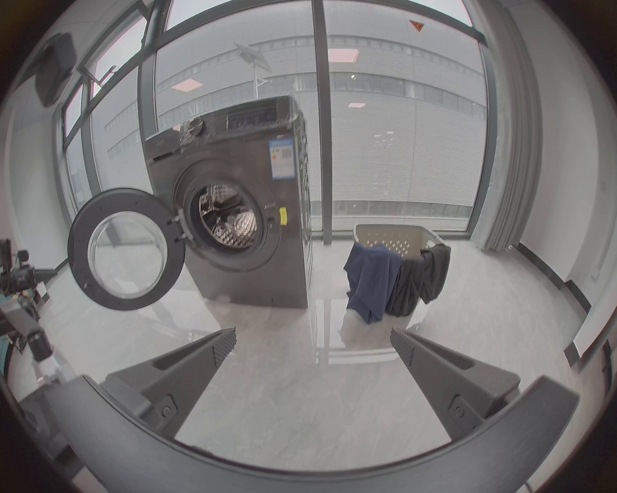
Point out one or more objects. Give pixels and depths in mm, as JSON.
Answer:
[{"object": "basket", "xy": [398, 237], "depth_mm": 775}]

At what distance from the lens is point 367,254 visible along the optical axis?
0.552 meters

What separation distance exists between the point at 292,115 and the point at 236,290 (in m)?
0.722

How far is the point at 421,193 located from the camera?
1190 mm

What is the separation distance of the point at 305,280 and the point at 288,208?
29.9 cm

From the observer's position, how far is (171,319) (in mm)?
696

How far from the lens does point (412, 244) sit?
0.774 meters

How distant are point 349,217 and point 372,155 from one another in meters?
0.512

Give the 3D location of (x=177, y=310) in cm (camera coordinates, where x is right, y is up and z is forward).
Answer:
(-73.4, -36.1, 75.7)

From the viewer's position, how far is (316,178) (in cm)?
113.3

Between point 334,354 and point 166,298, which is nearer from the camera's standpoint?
point 334,354

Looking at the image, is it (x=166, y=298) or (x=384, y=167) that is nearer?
(x=166, y=298)

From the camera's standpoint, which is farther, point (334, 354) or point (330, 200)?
point (330, 200)

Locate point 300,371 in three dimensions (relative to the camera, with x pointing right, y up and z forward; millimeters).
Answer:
(-30, -456, 523)

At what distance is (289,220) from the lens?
0.530 metres

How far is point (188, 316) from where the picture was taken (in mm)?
728

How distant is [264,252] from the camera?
0.608 meters

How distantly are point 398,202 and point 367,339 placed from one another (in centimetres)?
109.3
